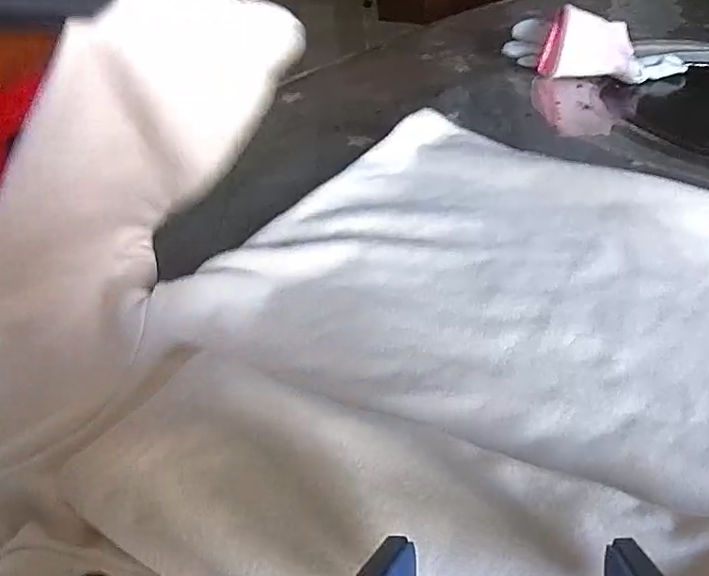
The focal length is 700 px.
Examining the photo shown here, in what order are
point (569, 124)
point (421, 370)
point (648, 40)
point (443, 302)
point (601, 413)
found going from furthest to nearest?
1. point (648, 40)
2. point (569, 124)
3. point (443, 302)
4. point (421, 370)
5. point (601, 413)

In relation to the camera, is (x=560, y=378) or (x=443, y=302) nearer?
(x=560, y=378)

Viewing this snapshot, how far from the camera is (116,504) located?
19.9cm

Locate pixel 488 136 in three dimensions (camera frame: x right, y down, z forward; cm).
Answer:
(7.9, -9.3, 41.5)

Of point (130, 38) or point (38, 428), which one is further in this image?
point (38, 428)

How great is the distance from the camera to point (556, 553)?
0.168 meters

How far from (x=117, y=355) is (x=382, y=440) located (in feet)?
0.361

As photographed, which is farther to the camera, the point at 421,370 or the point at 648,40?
the point at 648,40

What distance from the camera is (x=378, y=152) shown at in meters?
0.376

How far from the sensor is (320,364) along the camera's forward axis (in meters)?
0.250

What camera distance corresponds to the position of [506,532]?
0.583 feet

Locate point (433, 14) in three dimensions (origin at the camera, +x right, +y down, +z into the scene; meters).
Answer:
(0.351, -1.419, 3.413)

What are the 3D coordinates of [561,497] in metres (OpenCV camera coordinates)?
(0.056, 0.057, 0.179)

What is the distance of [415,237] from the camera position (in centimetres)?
30.9

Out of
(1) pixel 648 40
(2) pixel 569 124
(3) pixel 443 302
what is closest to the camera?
(3) pixel 443 302

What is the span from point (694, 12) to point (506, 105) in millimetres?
397

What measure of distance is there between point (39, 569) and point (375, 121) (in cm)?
35.7

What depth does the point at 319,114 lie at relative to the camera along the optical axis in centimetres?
48.5

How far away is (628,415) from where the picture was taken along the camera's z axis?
20.6 centimetres

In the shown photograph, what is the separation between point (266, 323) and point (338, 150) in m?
0.183

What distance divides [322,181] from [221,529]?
0.241 m

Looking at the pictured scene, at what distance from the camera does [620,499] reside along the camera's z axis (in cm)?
17.1

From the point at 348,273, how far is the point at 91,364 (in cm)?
11.2
